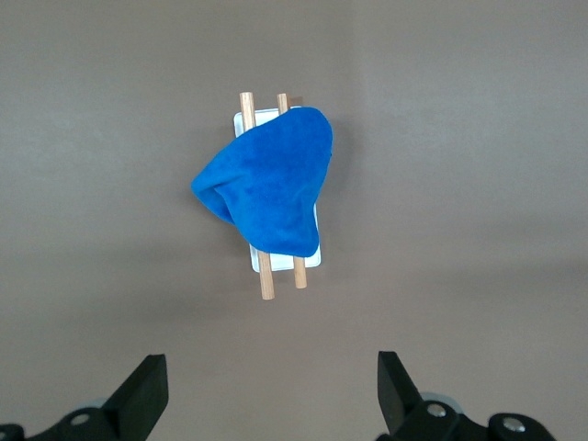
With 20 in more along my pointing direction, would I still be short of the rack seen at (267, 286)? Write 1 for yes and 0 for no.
0
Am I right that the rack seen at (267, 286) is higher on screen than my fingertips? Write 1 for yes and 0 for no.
1
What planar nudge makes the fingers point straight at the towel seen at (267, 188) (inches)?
0.9 in to the left; 3.2 in up
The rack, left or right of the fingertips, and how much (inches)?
1.0 in to the left
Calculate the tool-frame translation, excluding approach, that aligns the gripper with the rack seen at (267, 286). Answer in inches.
1.0 in to the left; 1.4 in down
